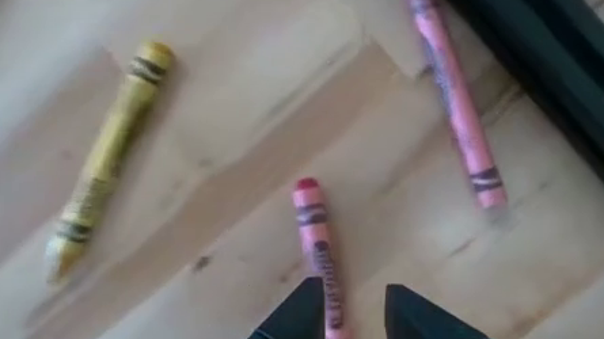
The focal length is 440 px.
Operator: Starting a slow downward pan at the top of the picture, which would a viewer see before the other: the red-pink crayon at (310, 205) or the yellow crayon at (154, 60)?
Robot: the yellow crayon
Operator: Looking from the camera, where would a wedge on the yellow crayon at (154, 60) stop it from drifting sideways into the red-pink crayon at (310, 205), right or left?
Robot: right
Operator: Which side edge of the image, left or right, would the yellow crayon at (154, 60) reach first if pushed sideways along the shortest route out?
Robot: left
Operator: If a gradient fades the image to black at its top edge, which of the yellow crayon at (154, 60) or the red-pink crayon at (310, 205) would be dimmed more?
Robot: the yellow crayon
